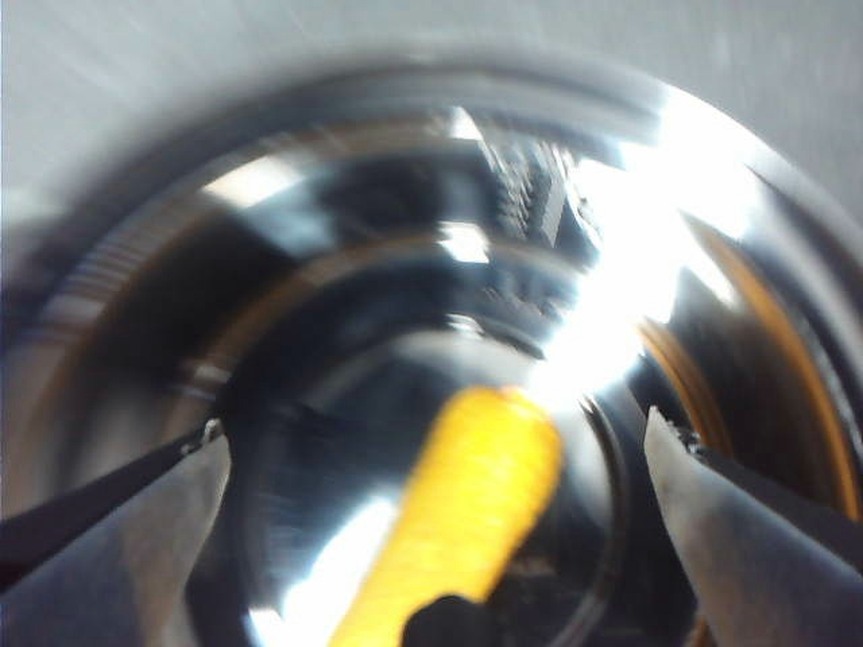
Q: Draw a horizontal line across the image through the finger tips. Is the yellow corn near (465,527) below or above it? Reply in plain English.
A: The yellow corn near (465,527) appears below the finger tips in the image.
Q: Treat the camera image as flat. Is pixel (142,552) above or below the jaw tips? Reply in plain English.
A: In the camera image, pixel (142,552) is below the jaw tips.
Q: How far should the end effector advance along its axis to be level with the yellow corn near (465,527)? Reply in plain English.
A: In the gripper's forward direction, the gap from the tips to the yellow corn near (465,527) measures 2.4 cm.
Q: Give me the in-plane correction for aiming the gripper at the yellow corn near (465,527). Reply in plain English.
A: Aligning the claw with the yellow corn near (465,527) in the gripper's own frame takes 0.7 cm right and 4.4 cm down.
